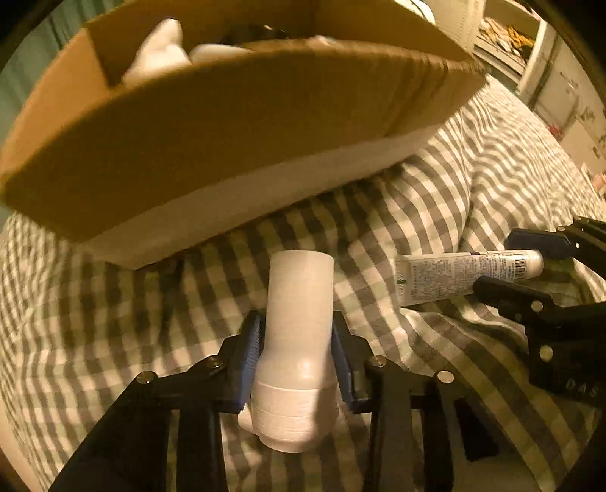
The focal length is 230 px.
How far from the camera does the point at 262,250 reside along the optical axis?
0.425ft

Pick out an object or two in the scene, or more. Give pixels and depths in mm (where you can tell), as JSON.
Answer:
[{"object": "cardboard box", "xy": [235, 144]}, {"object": "white bottle", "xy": [299, 333], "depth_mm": 87}]

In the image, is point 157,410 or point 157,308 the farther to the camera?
point 157,308

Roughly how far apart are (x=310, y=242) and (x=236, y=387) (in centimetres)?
8.5

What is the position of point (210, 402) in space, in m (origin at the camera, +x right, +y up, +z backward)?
(-0.026, -0.045, -0.060)

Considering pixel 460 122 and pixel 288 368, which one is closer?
pixel 288 368

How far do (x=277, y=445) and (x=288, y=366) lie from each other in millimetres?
38

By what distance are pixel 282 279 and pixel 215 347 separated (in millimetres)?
61

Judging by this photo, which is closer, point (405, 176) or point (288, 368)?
point (288, 368)

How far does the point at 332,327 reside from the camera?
9.9 cm

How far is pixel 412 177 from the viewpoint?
0.134 metres

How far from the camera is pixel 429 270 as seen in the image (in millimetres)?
115

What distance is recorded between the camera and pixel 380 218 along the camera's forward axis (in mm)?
129

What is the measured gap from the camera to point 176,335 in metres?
0.114

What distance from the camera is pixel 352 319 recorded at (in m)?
0.115

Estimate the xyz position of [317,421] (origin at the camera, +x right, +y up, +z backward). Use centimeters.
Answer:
(1.0, -6.7, -7.9)

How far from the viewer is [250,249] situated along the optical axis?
0.423 feet

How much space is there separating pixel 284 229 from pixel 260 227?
0.046ft
